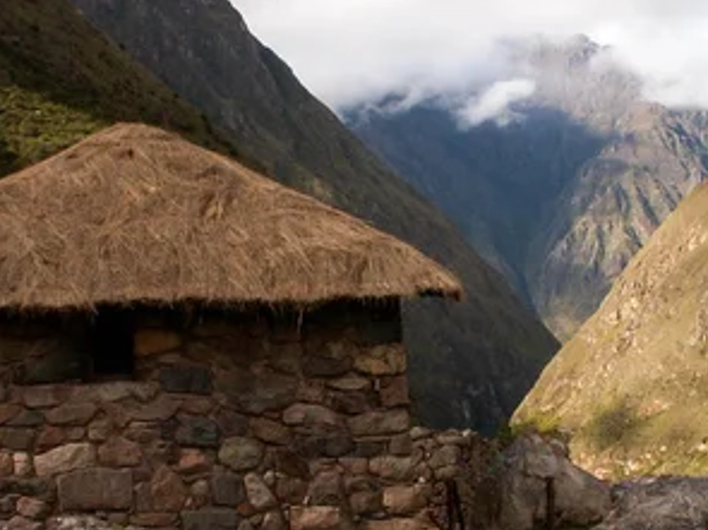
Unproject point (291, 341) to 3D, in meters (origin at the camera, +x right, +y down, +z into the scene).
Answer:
(-0.58, 0.72, 11.98)

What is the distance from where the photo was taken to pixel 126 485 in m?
11.6

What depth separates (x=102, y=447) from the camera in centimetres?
1168

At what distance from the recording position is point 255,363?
470 inches

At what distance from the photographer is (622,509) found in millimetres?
14326

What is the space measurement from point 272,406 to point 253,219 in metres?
1.91

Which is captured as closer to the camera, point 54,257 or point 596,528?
point 54,257

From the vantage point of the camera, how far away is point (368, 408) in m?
12.1

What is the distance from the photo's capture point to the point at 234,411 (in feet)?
38.8

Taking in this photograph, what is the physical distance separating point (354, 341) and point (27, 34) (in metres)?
44.8

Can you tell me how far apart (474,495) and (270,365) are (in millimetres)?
4845

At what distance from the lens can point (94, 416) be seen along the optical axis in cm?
1168

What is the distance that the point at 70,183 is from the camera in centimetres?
1295

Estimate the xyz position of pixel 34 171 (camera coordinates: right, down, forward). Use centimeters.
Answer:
(-333, -98, 1342)

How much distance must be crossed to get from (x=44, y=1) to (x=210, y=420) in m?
50.3

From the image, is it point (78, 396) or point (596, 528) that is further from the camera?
point (596, 528)

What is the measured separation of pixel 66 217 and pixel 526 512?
23.0 ft

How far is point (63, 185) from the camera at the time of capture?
12912mm

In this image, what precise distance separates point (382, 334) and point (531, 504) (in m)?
4.85

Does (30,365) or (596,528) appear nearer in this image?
(30,365)

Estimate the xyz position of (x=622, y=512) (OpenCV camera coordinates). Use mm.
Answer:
(3052, 2808, 14180)
